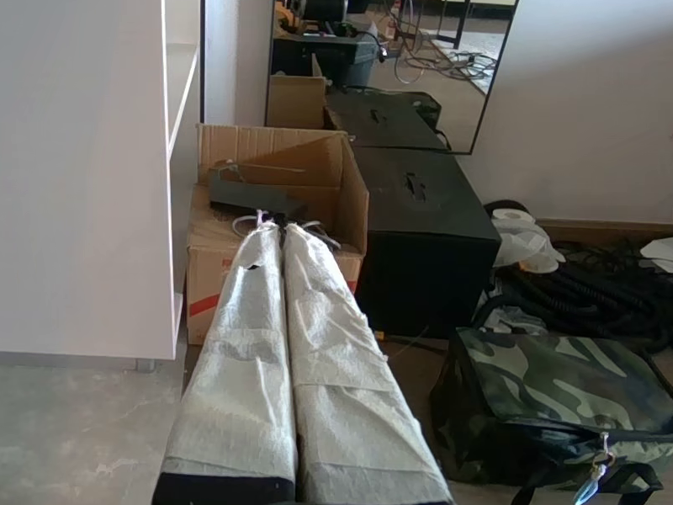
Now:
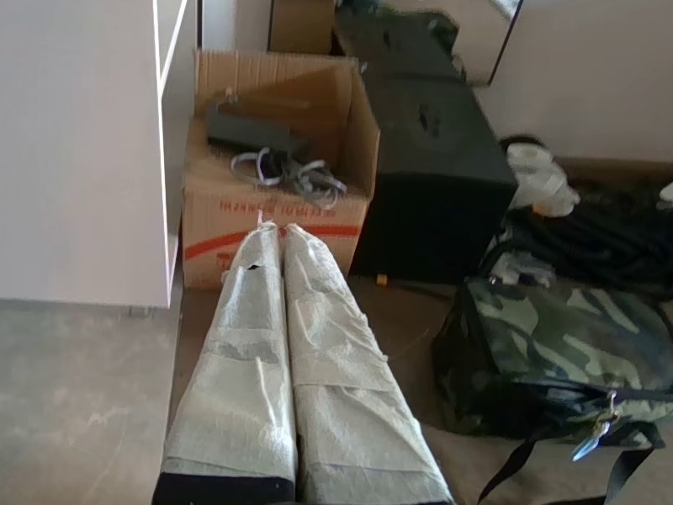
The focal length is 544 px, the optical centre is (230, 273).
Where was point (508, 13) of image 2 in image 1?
[485, 92]
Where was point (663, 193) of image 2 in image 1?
[643, 251]
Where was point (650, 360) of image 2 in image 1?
[639, 402]
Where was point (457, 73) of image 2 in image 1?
[442, 146]
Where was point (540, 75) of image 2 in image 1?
[516, 145]
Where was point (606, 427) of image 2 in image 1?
[602, 469]
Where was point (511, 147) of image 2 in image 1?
[496, 211]
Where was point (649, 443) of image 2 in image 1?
[648, 486]
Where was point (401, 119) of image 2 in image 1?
[389, 185]
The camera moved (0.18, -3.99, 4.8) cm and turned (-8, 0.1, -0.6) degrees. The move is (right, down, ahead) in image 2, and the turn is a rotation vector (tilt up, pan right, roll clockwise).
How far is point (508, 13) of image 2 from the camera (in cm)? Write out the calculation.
Match in image 1: (485, 92)
Lens distortion: small
With the camera's turn undone = (485, 92) rotated by (8, -0.1, 0.6) degrees = (501, 6)
Shift in x = 501 - 508 = -7 px, too small to triangulate
Depth by eye: about 108.4 cm
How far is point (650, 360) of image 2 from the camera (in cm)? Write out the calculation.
Match in image 1: (639, 402)
Lens distortion: small
With the camera's turn undone = (639, 402) rotated by (8, -0.1, 0.6) degrees = (627, 328)
Shift in y = 328 - 360 = -32 px
Pixels from centre = 328 - 273 = 55 px
Depth = (focal length * move down - pixels from centre * move ahead) / shift = (544 * (-3.99) - 55 * 4.8) / (-32) = (-2170.56 - 264) / (-32) = -2434.56 / (-32) = 76.1 cm
